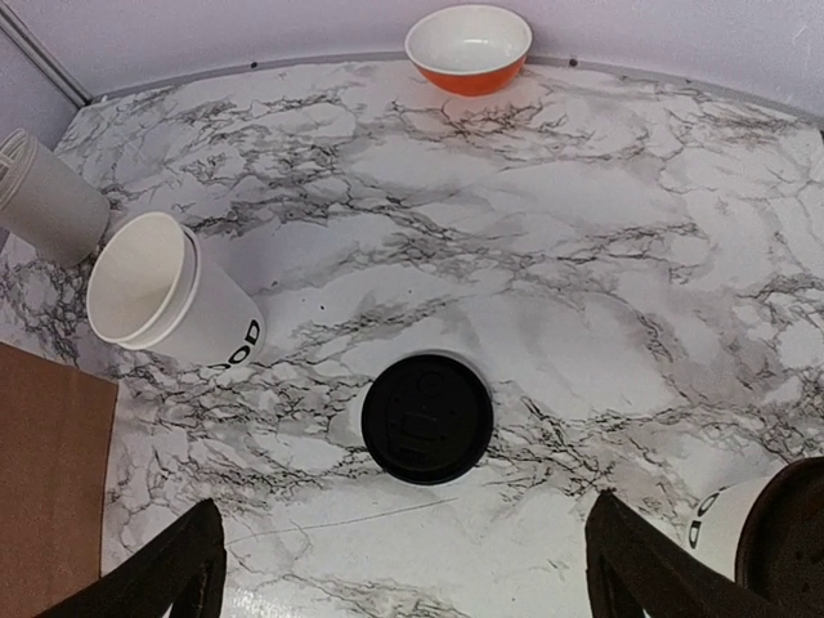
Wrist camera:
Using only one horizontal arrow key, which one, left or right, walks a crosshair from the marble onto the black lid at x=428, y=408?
left
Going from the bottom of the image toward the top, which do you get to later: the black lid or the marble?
the marble
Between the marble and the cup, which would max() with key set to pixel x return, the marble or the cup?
the marble
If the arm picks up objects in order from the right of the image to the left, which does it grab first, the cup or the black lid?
the black lid
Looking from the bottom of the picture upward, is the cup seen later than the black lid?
yes
